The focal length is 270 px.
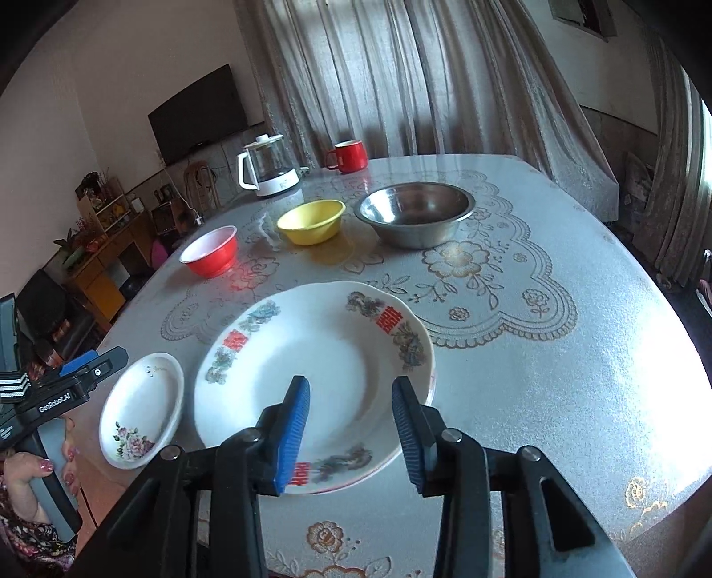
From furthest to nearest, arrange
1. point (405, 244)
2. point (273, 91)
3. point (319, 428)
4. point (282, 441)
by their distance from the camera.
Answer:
point (273, 91), point (405, 244), point (319, 428), point (282, 441)

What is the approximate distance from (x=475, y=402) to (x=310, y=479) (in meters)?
0.139

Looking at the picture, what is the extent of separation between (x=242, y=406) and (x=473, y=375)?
20.2 centimetres

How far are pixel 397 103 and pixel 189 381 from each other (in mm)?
1923

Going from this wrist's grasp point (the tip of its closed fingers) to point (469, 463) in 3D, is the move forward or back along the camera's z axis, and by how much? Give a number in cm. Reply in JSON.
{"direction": "back", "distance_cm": 6.8}

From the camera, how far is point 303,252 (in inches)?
16.84

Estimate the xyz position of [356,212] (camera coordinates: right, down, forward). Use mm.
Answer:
(9, -140, 373)

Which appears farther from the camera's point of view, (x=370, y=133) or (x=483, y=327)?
(x=370, y=133)

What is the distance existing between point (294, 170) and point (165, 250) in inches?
95.14

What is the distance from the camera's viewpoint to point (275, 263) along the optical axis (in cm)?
42.0

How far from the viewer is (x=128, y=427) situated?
0.225 metres

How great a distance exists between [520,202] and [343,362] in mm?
459

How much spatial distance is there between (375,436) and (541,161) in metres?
1.827

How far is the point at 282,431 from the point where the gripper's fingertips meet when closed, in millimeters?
54

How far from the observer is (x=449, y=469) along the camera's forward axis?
2.58 inches

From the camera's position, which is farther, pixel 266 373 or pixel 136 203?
pixel 136 203

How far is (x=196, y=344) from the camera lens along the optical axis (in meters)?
0.319

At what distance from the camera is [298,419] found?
0.313 feet

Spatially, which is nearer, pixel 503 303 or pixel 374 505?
pixel 374 505

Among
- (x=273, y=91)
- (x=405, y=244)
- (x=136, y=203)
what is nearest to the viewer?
(x=405, y=244)

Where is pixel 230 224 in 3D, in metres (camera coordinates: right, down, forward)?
(-0.309, -0.223, 0.634)

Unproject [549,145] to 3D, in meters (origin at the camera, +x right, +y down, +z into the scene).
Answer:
(1.215, -1.006, 1.101)

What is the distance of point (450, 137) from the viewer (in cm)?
149.9

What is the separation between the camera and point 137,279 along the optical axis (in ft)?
8.110

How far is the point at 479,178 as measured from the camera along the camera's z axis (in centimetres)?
54.1

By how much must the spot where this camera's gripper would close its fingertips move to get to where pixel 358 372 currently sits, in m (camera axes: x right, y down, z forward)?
(0.006, 0.018, 0.107)

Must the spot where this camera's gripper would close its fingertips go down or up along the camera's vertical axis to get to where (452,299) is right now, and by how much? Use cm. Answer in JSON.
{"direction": "up", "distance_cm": 4.9}
